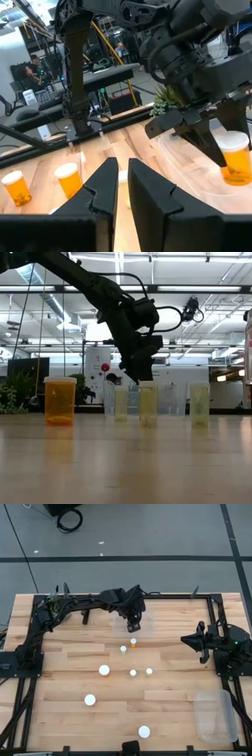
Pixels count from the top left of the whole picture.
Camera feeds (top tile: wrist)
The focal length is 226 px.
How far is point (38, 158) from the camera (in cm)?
74.0
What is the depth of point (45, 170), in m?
0.64
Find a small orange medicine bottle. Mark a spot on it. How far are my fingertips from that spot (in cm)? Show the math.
Where the fingertips would meet: at (126, 165), depth ~ 10.9 cm
Small orange medicine bottle: at (237, 162), depth ~ 30.1 cm
Forward = object depth - fingertip depth = 30.1 - 10.9 = 19.2 cm
Right of the fingertips ~ 16.9 cm
Down from the fingertips ~ 3.0 cm
Distance = sqrt(forward**2 + right**2 + down**2) = sqrt(19.2**2 + 16.9**2 + 3.0**2) = 25.8 cm
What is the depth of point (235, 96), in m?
0.28
